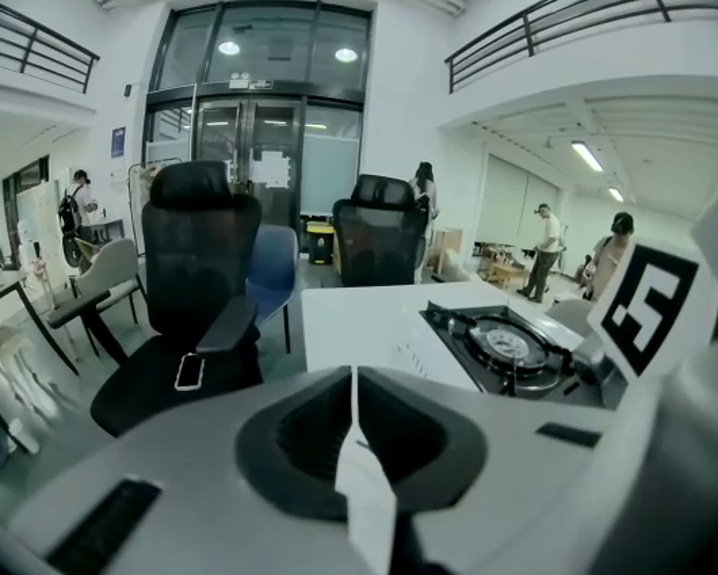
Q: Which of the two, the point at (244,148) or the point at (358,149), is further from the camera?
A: The point at (358,149).
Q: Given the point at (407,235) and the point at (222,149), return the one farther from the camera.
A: The point at (222,149).
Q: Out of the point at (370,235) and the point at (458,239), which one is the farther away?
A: The point at (458,239).
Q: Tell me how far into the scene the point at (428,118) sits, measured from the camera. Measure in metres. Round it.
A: 2.5 m.
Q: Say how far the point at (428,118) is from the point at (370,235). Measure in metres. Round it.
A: 3.0 m.
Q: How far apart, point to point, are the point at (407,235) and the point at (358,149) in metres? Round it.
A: 2.5 m.
